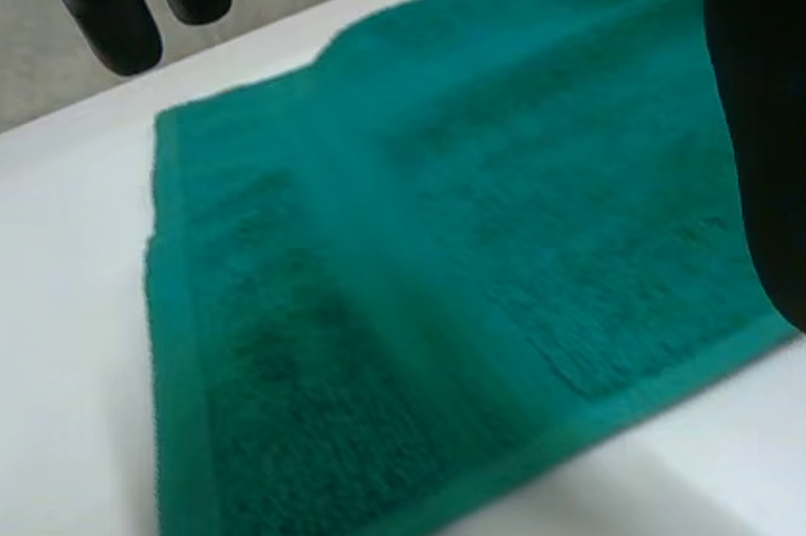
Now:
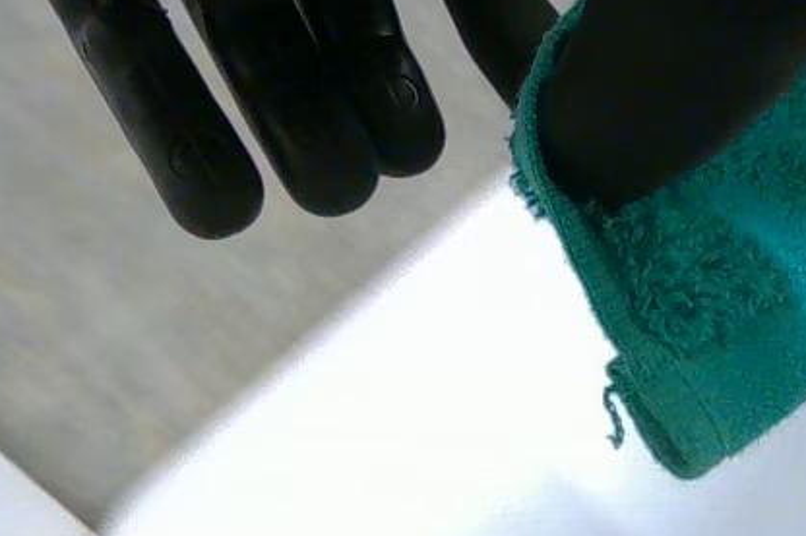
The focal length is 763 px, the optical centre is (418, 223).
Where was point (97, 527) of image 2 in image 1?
out of view
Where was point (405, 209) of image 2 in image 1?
[19, 76]
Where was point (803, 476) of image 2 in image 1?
[98, 365]
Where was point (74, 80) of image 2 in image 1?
out of view
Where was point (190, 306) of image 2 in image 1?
out of view
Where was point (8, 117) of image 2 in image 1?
out of view
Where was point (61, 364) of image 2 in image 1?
out of view
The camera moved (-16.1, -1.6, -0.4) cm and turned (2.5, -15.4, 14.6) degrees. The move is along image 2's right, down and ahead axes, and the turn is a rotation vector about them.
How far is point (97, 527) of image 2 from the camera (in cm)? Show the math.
In image 1: out of view, so can't triangulate
Depth by eye ≈ 66.4 cm
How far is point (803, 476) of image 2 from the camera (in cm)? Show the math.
In image 1: (98, 365)
Lens distortion: small
Corrected for the turn = (98, 365) rotated by (-2.5, 15.4, -14.6) degrees = (362, 436)
Disparity in x = 362 - 803 = -441 px
Pixels from centre = 362 - 418 = -56 px
Depth = (focal length × move right - pixels from centre × move ahead) / disparity = (763 × (-16.1) - (-56) × (-0.4)) / (-441) = (-12284.3 - 22.4) / (-441) = -12306.7 / (-441) = 27.9 cm
